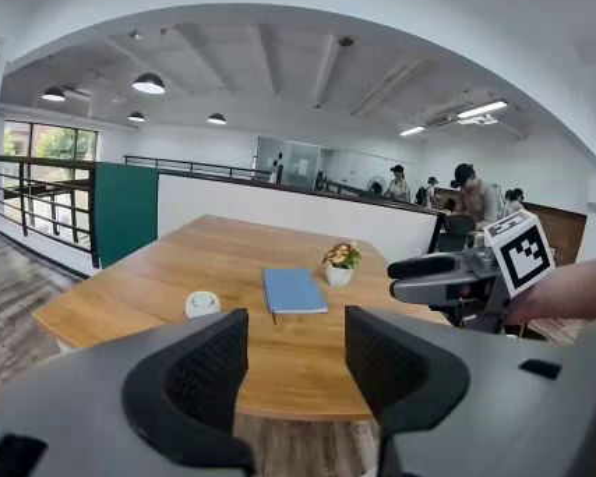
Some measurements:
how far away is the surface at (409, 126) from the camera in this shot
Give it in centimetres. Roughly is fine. 582 centimetres or so.
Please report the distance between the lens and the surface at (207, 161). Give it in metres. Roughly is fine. Approximately 6.08 metres.
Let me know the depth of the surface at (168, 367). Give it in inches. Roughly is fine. Close to 2 inches.
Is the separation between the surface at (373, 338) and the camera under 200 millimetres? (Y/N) Y
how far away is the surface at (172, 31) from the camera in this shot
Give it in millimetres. That's 2413 millimetres.
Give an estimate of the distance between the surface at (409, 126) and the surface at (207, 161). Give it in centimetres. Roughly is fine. Estimated: 677 centimetres.
